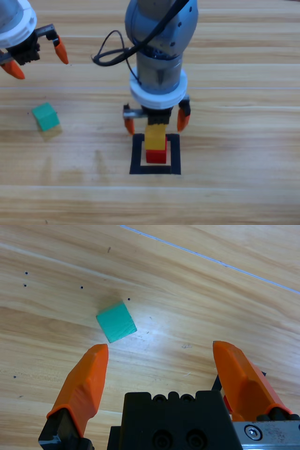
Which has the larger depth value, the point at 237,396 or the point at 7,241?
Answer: point at 7,241
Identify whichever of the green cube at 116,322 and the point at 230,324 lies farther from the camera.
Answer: point at 230,324
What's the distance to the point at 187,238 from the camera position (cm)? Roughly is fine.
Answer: 26
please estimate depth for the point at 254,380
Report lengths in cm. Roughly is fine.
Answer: 9
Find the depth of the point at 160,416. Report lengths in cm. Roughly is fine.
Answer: 7
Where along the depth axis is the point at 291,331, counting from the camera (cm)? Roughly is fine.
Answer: 34
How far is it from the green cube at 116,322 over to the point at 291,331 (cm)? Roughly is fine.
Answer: 32
